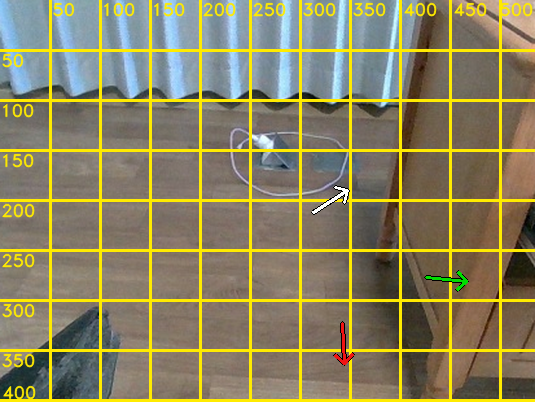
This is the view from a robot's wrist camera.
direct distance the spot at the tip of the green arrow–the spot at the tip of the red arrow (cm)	28.3
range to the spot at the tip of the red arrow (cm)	73.5
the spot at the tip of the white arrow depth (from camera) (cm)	111.2
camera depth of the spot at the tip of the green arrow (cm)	51.4
